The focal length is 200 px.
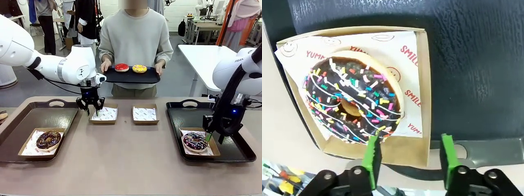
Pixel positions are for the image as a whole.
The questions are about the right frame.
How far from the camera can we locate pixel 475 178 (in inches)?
3.62

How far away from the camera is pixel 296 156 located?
331mm

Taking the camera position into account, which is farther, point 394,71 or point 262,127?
point 262,127

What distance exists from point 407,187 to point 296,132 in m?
0.195

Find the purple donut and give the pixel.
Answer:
(373, 94)

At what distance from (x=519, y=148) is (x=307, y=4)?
0.268 m

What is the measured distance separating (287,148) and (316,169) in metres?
0.065

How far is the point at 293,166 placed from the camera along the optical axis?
1.198 feet

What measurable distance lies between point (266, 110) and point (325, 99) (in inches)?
7.59

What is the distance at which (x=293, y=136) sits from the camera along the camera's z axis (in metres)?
0.295

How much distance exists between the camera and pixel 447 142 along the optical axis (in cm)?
12.4

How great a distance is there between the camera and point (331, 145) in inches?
8.90

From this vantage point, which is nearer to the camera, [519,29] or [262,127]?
[519,29]

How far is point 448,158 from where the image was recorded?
109 millimetres

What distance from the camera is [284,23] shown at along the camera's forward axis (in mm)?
169

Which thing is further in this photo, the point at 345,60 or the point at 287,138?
the point at 287,138

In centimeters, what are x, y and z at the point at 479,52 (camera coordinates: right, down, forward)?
(7.2, -3.8, 15.3)

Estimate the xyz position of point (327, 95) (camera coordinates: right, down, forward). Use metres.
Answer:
(-0.052, -0.002, 0.152)
